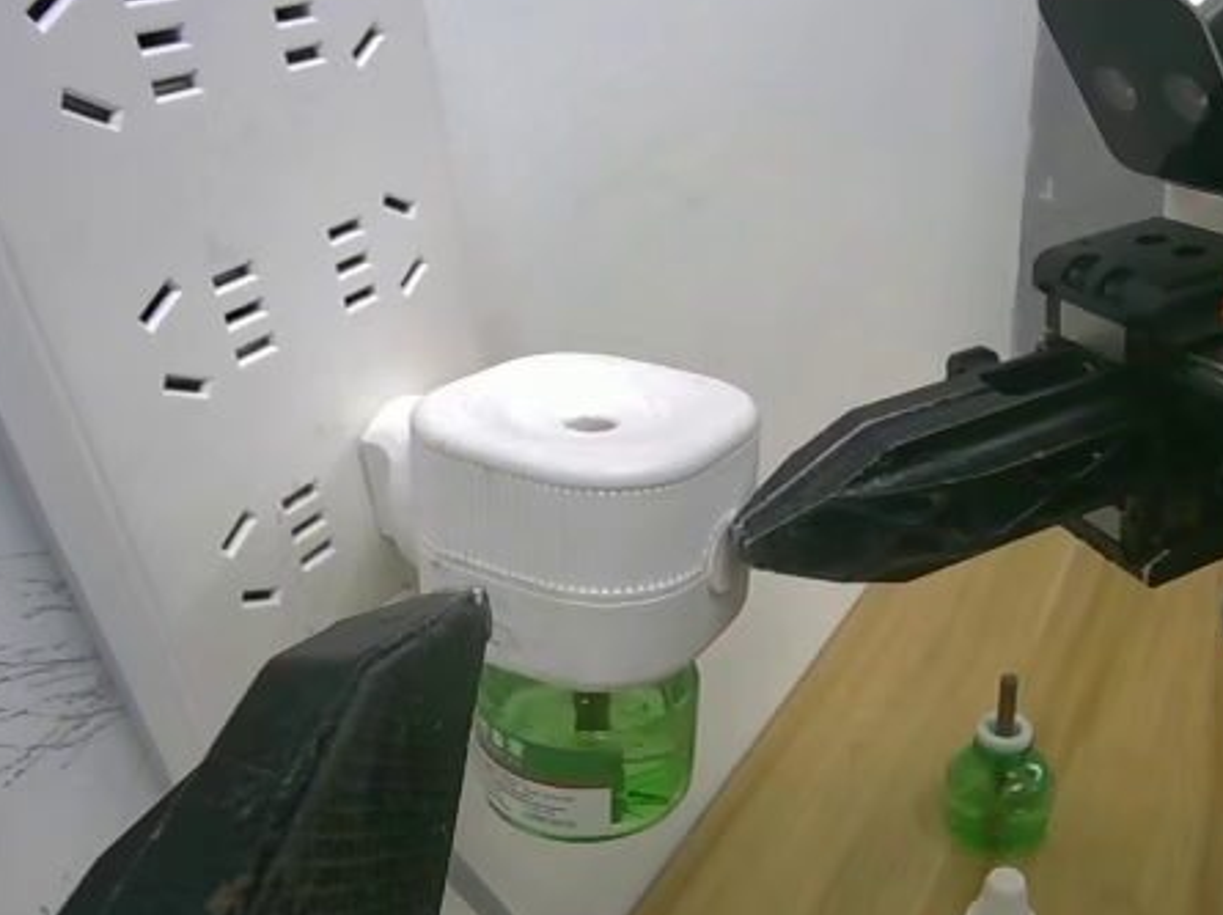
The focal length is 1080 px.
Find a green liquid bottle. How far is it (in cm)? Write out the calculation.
Pixel: (584, 767)
Edge pixels: (485, 755), (694, 752)
Apparent size = √((694 - 485)² + (755 - 752)²) = 209 px
Physical size ≈ 3.8 cm
Depth = focal length · physical size / apparent size = 1080 · 3.8 / 209 = 19.6 cm
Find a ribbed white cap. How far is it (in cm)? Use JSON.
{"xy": [575, 479], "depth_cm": 16.1}
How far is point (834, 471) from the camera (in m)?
0.174
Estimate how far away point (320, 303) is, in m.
0.195
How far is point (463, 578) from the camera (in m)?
0.179
